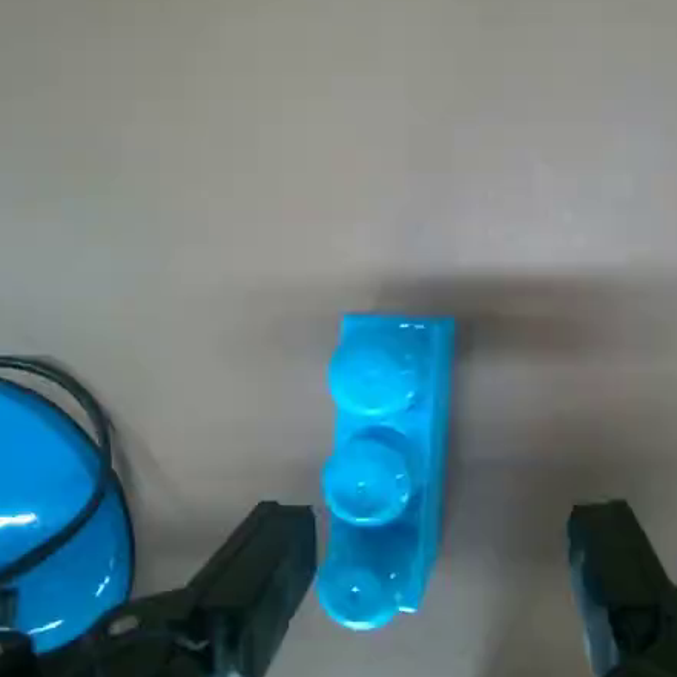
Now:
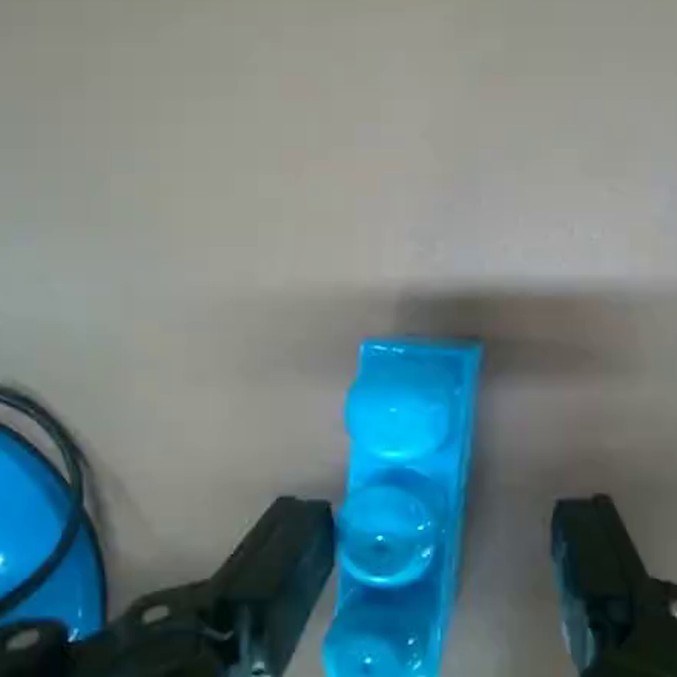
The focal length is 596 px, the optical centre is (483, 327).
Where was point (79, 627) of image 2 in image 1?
[109, 576]
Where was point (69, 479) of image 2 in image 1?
[98, 441]
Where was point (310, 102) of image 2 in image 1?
[311, 100]
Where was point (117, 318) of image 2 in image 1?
[138, 298]
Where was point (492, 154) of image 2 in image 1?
[476, 148]
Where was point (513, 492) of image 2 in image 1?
[495, 454]
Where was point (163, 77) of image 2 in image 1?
[176, 77]
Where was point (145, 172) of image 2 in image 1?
[161, 165]
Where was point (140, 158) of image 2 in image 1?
[156, 152]
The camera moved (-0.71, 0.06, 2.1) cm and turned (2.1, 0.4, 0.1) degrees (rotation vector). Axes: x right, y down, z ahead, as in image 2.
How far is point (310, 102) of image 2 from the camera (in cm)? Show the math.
In image 1: (311, 100)
Lens distortion: small
Corrected for the turn = (311, 100) rotated by (-2.1, -0.4, -0.1) degrees = (308, 125)
Disparity in y = 125 - 102 = 23 px
Pixels from centre = 125 - 327 = -202 px
Depth = (focal length * move down - pixels from centre * move ahead) / disparity = (596 * 0.06 - (-202) * 2.1) / 23 = (35.76 - (-424.2)) / 23 = 459.96 / 23 = 20.0 cm
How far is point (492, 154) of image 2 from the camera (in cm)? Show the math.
In image 1: (476, 148)
Lens distortion: small
Corrected for the turn = (476, 148) rotated by (-2.1, -0.4, -0.1) degrees = (472, 172)
Disparity in x = 472 - 492 = -20 px
Pixels from centre = 472 - 483 = -11 px
Depth = (focal length * move right - pixels from centre * move ahead) / disparity = (596 * (-0.71) - (-11) * 2.1) / (-20) = (-423.16 - (-23.1)) / (-20) = -400.06 / (-20) = 20.0 cm
